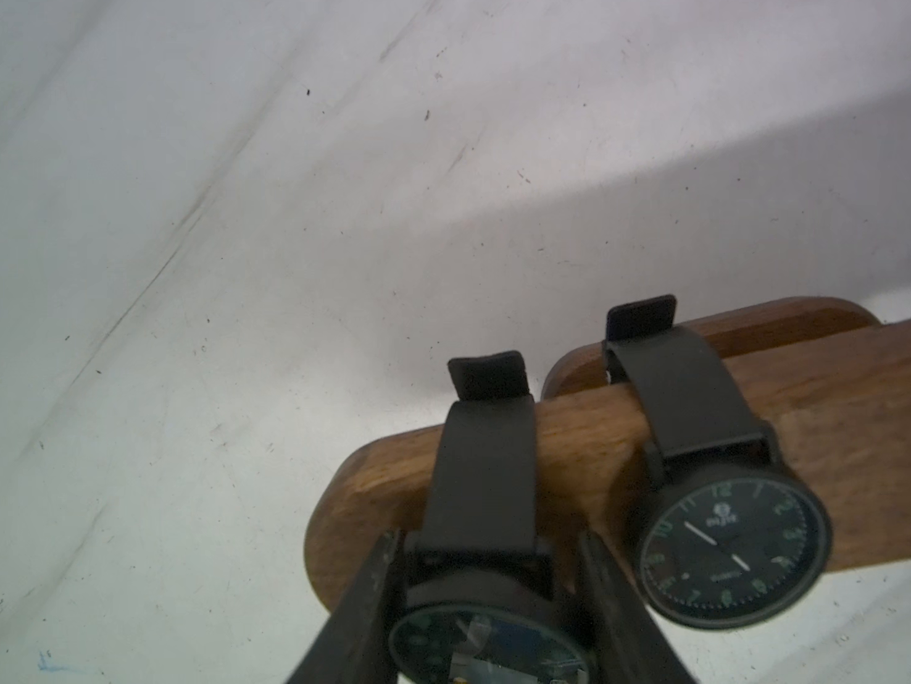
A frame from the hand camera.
Question: In the wrist camera image, which vertical direction is the wooden stand located at 908,412 from the watch located at 727,525? Reply with down or up.
Answer: up

Question: Tell me: which way should the gripper move sideways to line up with the watch located at 727,525, left or right?
Answer: right

Question: To bring the watch located at 727,525 to the wooden stand located at 908,412, should the robot move it toward the left or the right side of the image?
Answer: right

